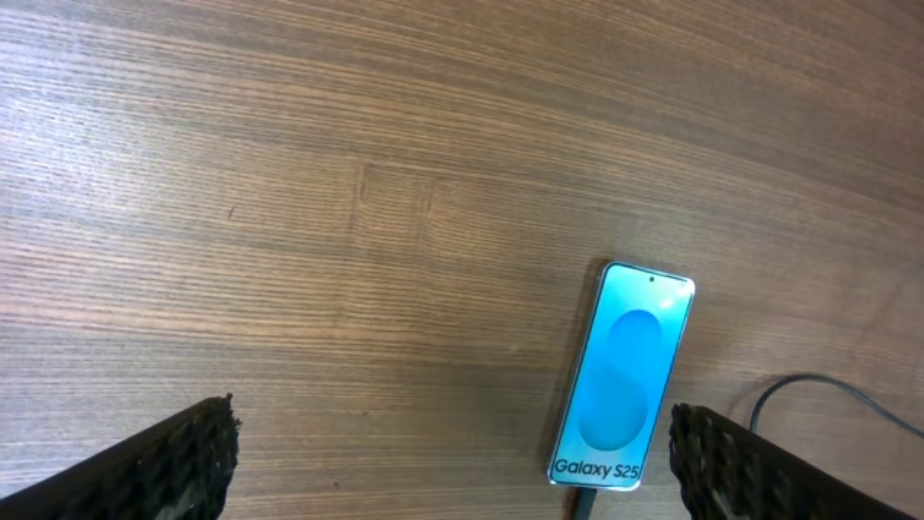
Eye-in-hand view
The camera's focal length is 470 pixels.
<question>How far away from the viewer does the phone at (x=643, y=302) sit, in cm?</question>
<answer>29.5 centimeters, roughly.</answer>
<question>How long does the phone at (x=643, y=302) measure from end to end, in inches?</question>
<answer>close to 5.7 inches</answer>
